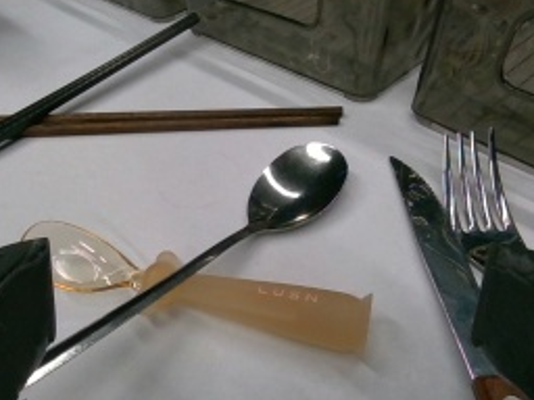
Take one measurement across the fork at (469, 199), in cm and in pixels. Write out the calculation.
Actual size ≈ 2.4 cm
Edges: (444, 206), (500, 191)
Apparent size = sqrt((500 - 444)^2 + (206 - 191)^2) = 58 px
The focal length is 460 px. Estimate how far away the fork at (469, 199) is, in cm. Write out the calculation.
Depth = focal length * actual size / apparent size = 460 * 2.4 / 58 = 19.0 cm
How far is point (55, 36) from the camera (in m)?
0.336
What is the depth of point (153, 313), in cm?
16.3
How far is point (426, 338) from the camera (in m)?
0.146
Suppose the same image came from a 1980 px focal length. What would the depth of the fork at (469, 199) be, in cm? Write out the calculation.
Depth = focal length * actual size / apparent size = 1980 * 2.4 / 58 = 81.9 cm
